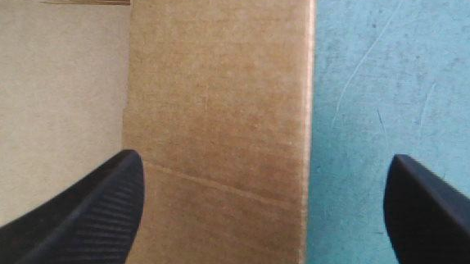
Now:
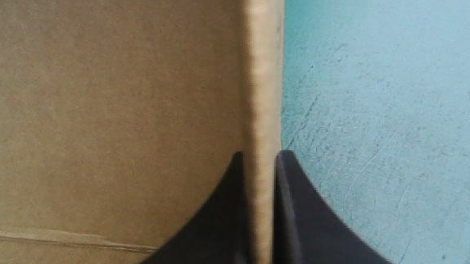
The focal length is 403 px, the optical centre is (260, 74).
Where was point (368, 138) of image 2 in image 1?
[357, 17]
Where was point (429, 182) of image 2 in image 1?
[468, 72]
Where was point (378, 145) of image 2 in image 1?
[375, 26]
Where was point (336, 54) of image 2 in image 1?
out of view
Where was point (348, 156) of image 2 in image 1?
[327, 55]
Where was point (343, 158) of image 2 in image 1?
[319, 61]
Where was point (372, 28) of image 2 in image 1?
out of view
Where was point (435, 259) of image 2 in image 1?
out of view
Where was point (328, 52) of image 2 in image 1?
out of view
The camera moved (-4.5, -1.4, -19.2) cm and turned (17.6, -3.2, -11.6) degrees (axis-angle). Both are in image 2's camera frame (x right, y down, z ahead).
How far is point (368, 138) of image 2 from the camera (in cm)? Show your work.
Same point in image 1: (357, 17)
Lens distortion: small
Corrected for the turn = (357, 17) rotated by (-17.6, 3.2, 11.6) degrees = (379, 165)
Parallax in y = 165 - 138 = 27 px
Pixels from centre = 165 - 74 = 91 px
Depth = (focal length * move down - pixels from centre * move ahead) / parallax = (403 * (-1.4) - 91 * (-19.2)) / 27 = (-564.2 - (-1747.2)) / 27 = 1183 / 27 = 43.8 cm
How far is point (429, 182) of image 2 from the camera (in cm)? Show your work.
Same point in image 1: (468, 72)
Lens distortion: small
Corrected for the turn = (468, 72) rotated by (-17.6, 3.2, 11.6) degrees = (495, 251)
Parallax in y = 251 - 182 = 69 px
Pixels from centre = 251 - 74 = 177 px
Depth = (focal length * move down - pixels from centre * move ahead) / parallax = (403 * (-1.4) - 177 * (-19.2)) / 69 = (-564.2 - (-3398.4)) / 69 = 2834.2 / 69 = 41.1 cm
